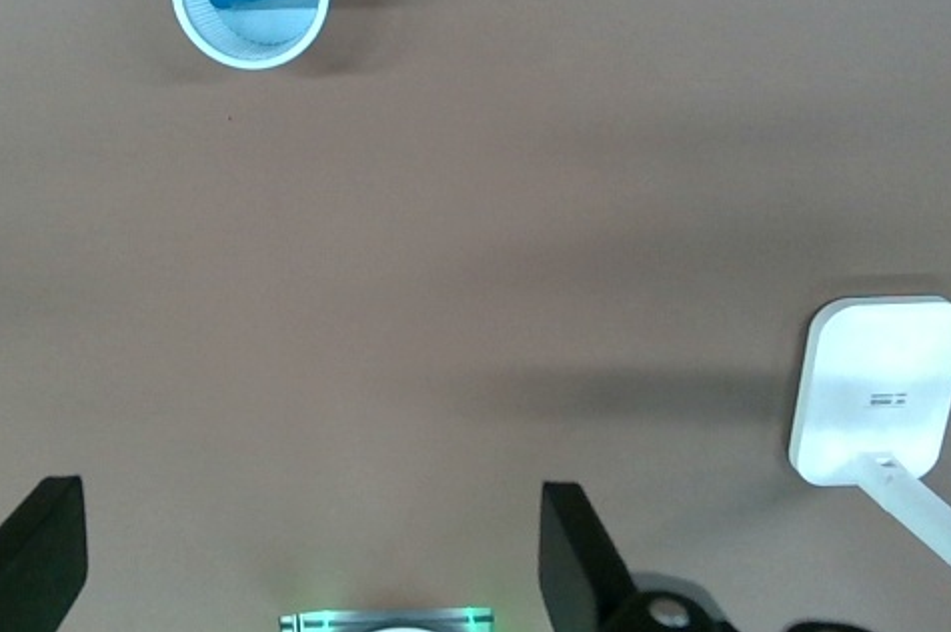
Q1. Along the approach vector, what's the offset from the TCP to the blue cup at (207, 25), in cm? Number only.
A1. 33.8

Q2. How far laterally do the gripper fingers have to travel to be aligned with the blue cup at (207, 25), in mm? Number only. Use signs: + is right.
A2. -88

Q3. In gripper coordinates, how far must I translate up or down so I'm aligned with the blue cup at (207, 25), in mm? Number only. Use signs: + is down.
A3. -143

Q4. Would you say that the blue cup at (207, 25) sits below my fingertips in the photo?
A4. no

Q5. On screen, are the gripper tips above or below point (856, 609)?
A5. above

